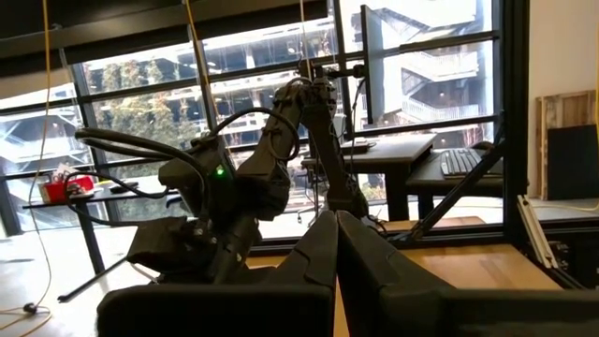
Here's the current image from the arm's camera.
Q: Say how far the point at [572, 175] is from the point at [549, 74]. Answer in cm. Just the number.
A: 94.0
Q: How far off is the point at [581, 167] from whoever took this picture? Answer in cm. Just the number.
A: 269.3
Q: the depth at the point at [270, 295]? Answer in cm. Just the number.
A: 3.6
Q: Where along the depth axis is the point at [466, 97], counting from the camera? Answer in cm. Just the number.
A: 279.0
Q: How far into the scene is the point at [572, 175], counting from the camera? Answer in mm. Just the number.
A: 2718
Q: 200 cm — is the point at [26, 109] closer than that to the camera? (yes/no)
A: no
